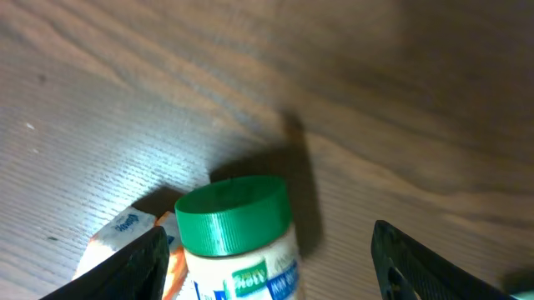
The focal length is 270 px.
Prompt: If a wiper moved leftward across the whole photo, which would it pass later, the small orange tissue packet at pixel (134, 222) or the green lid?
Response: the small orange tissue packet

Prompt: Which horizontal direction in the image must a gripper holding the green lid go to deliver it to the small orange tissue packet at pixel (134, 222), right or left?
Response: left

